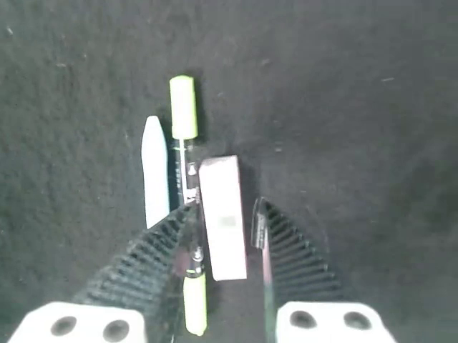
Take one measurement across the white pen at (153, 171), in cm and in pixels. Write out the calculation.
Actual size ≈ 1.1 cm
Opposite edges: (143, 172), (167, 171)
Size in pixels = √((167 - 143)² + (172 - 171)²) = 24 px
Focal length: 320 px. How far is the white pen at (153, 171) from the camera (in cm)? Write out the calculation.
Depth = focal length · actual size / size in pixels = 320 · 1.1 / 24 = 14.7 cm
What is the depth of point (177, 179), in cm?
15.9
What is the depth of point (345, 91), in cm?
14.5
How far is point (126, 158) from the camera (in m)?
0.159
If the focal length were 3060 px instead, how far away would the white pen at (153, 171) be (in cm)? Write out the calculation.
Depth = focal length · actual size / size in pixels = 3060 · 1.1 / 24 = 140.3 cm
